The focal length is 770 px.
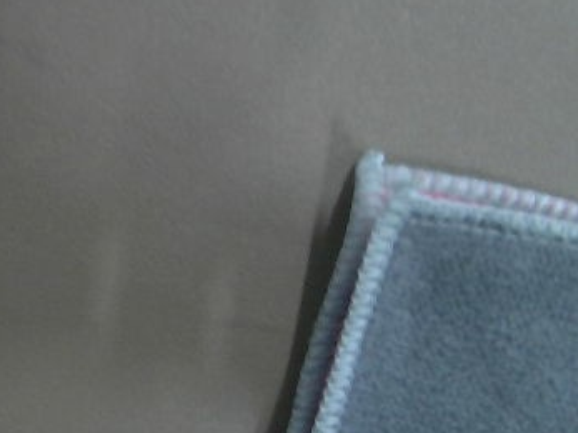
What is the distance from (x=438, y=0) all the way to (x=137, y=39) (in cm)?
7.0

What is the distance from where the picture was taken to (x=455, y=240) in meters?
0.181

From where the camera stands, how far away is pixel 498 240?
0.183 metres

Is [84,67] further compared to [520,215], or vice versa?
[520,215]

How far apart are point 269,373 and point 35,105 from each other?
0.079m

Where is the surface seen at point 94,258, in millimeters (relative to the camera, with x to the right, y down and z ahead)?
(-42, 9, 165)

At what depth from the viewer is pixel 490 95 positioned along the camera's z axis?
0.611ft

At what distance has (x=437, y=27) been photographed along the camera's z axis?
0.181 metres

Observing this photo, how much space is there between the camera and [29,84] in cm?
15.7

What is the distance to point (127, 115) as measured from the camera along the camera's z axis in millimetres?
164

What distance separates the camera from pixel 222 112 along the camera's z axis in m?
0.169

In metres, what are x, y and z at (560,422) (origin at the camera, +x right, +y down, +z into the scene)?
(0.065, 0.049, 0.197)

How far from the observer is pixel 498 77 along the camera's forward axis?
0.611ft

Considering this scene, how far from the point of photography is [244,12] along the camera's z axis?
0.168m

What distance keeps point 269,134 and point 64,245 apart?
51mm

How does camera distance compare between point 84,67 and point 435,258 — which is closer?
point 84,67

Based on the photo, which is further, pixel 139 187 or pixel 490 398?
pixel 490 398

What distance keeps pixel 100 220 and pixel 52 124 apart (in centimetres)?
2.3

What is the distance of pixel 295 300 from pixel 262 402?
0.080 ft

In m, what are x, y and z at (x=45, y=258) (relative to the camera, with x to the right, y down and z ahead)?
(-0.052, 0.009, 0.162)

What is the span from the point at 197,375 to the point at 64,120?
6.4 cm
